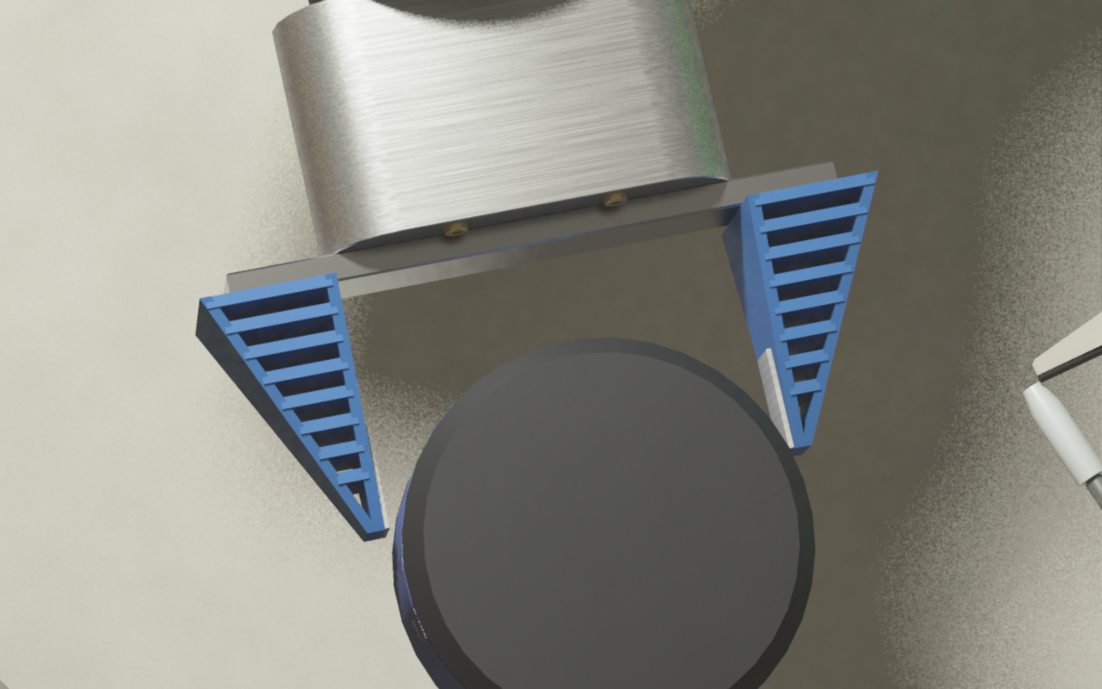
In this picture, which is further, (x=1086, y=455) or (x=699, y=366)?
(x=1086, y=455)

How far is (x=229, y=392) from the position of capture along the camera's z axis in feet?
3.615

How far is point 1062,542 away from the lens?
108.5 centimetres

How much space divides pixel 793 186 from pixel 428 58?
0.268ft

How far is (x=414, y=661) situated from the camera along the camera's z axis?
42.32 inches

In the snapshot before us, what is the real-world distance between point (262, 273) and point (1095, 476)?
29.2 cm

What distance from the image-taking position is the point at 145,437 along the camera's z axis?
109.7cm

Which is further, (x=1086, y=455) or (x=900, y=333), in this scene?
(x=900, y=333)

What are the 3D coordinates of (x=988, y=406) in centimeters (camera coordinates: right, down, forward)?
(12.5, 1.8, 109.9)

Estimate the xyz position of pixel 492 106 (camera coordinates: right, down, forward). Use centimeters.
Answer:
(-1.2, -4.9, 79.8)

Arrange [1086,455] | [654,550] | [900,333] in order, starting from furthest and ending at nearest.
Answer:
[900,333]
[1086,455]
[654,550]

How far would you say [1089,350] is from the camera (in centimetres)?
100.0

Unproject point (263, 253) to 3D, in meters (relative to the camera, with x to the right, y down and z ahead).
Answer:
(-0.083, -0.026, 1.116)

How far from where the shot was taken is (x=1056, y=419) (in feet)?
3.281

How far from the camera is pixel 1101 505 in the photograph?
0.998m

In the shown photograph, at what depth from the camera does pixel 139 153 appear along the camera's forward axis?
1127 millimetres

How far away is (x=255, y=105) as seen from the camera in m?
1.131

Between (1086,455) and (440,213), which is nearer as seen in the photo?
(440,213)

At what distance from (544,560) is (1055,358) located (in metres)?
0.263

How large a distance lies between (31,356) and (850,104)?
0.250 m

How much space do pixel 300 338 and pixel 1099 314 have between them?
0.951 ft

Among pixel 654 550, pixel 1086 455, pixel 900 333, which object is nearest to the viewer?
pixel 654 550

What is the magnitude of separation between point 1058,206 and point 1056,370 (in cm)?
12.8
